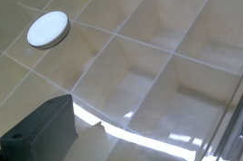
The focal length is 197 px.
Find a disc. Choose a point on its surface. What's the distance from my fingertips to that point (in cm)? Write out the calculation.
Where the fingertips would meet: pixel (156, 103), depth ~ 11.2 cm
Disc: pixel (48, 28), depth ~ 14.7 cm
Forward = object depth - fingertip depth = 14.7 - 11.2 = 3.5 cm
Right of the fingertips ~ -7.9 cm
Down from the fingertips ~ -5.5 cm
Total distance = sqrt(forward**2 + right**2 + down**2) = sqrt(3.5**2 + (-7.9)**2 + (-5.5)**2) = 10.2 cm
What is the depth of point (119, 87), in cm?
19.9
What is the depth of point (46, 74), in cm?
18.8
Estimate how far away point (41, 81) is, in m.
0.180
